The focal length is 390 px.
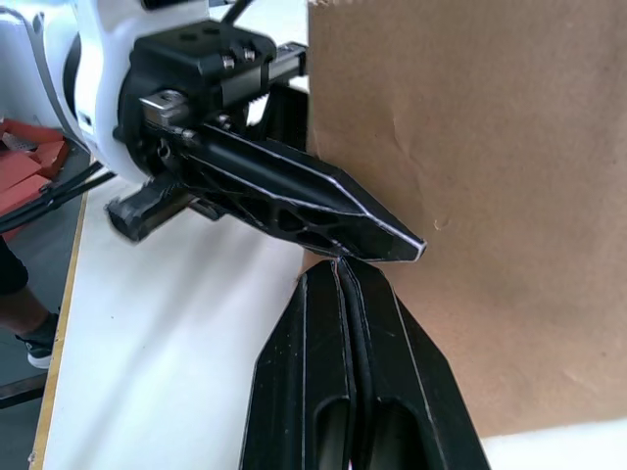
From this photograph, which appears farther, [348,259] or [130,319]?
[130,319]

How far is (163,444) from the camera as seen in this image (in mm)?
177

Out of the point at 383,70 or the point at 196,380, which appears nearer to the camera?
the point at 383,70

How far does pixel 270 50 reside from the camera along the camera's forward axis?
132 millimetres

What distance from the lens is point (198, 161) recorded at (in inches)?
4.36

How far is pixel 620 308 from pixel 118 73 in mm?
162

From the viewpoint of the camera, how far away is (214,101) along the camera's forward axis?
115 mm

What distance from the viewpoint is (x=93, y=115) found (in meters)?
0.12

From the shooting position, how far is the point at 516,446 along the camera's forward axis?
0.13 metres

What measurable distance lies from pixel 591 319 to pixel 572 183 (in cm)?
4.6

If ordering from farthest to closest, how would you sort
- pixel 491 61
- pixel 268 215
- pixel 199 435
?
pixel 199 435, pixel 268 215, pixel 491 61

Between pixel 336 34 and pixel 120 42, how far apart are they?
3.30 inches

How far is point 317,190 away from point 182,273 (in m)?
0.17

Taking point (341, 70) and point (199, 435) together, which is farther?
point (199, 435)

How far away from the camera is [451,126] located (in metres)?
0.09

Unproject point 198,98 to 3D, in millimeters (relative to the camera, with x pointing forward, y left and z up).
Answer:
(111, 32, 39)

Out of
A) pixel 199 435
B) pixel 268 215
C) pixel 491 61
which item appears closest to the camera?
pixel 491 61

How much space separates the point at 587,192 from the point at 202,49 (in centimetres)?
10.7

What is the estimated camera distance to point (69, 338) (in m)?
0.21

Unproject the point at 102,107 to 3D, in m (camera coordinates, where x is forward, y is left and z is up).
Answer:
(0.125, 0.067, 0.041)

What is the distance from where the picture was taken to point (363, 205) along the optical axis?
8.9 cm

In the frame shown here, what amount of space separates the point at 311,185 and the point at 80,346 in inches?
7.25

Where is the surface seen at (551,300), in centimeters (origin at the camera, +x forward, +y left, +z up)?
(10.3, -6.5, -1.8)
